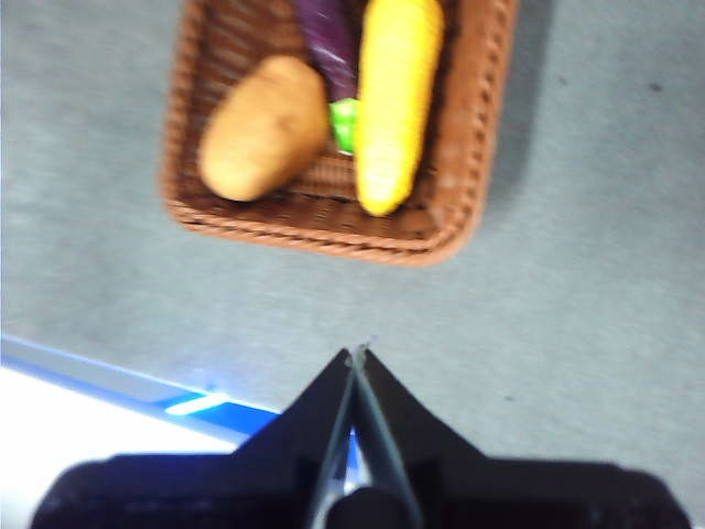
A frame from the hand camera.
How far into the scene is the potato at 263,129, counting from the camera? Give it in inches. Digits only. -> 11.1
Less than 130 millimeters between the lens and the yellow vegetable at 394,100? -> nope
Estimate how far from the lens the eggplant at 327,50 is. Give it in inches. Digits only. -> 11.7
